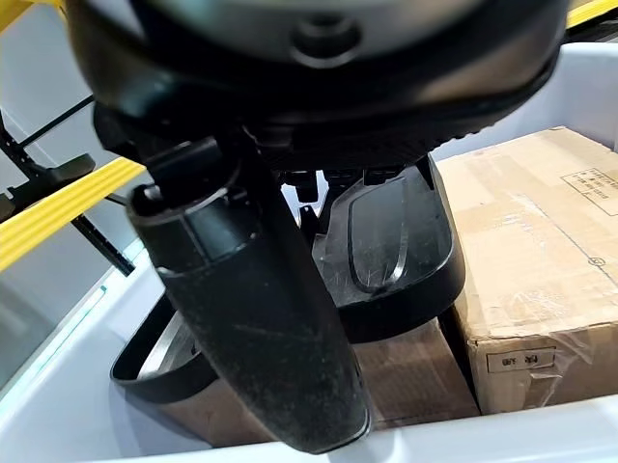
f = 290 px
<question>how far away is the spot at 503,200 from the camera in this shot
Use metres. Tell me briefly.</question>
<answer>Its depth is about 0.315 meters.</answer>
<question>Give the 3D distance separating the spot at 320,438 and the spot at 503,200. Use metres. Tell me briefly.</question>
<answer>Just about 0.324 meters.</answer>
<question>Looking at this photo, is the spot at 433,431 or the spot at 364,149 farther from where the picture was taken? Tell me briefly.</question>
<answer>The spot at 433,431, by depth.</answer>
<question>Is the spot at 199,267 set back farther from the camera than the spot at 320,438? Reply YES or NO.</question>
<answer>NO</answer>
